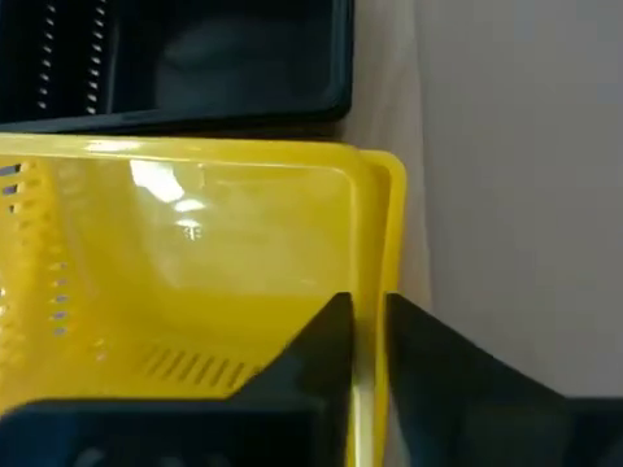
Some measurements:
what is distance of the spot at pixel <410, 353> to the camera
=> 0.077 metres
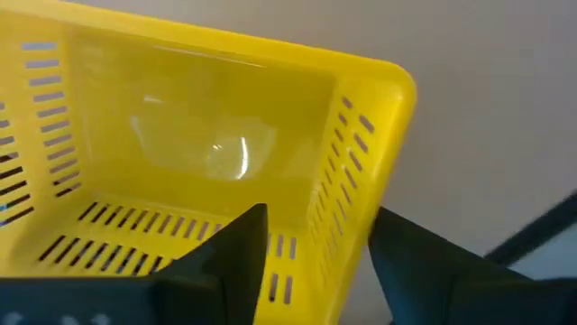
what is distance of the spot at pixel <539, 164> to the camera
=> 0.182 metres
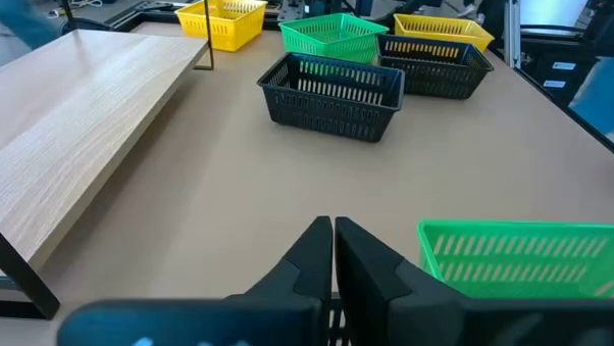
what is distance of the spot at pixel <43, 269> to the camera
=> 0.241 metres
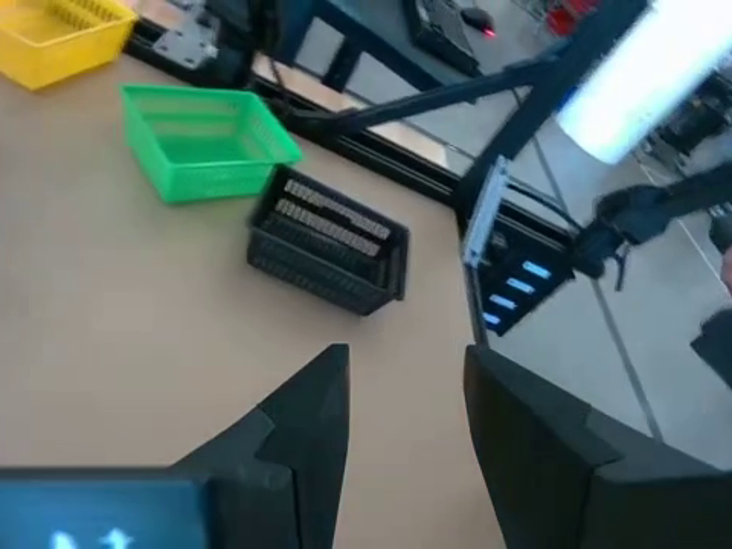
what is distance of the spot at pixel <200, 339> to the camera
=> 0.412 metres
